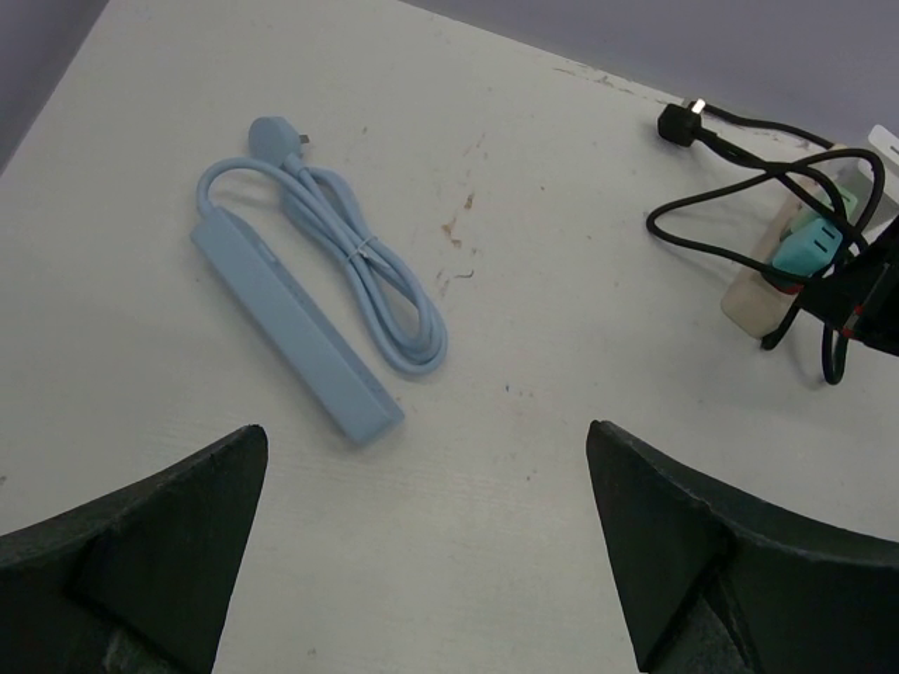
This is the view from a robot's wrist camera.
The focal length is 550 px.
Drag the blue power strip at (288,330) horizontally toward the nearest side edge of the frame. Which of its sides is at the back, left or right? right
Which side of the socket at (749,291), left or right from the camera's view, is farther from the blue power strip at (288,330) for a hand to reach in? right
